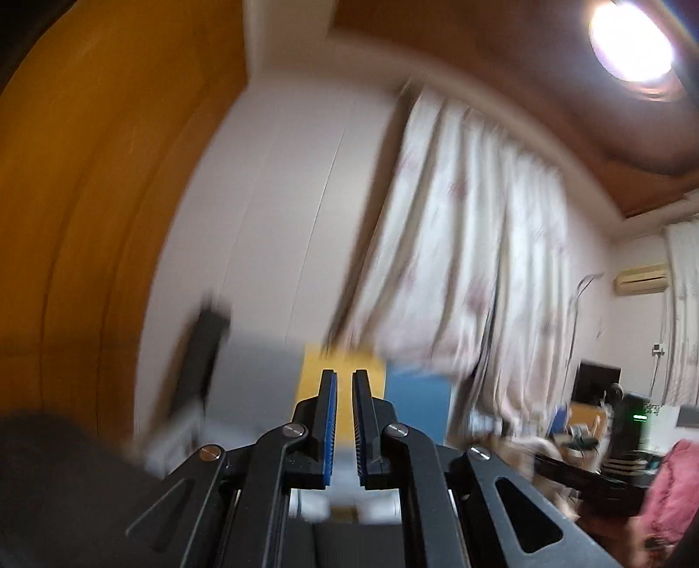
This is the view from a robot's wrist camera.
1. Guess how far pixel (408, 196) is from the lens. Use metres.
Pixel (408, 196) sits about 1.410 metres away.
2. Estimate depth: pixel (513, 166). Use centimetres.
Pixel (513, 166) sits about 157.7 centimetres away.
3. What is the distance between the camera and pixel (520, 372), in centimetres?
That's 144.1 centimetres.
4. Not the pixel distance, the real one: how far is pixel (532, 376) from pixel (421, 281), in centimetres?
~110.1 centimetres
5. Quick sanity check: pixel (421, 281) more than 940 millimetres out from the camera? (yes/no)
yes
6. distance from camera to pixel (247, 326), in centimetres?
Roughly 131.3 centimetres.
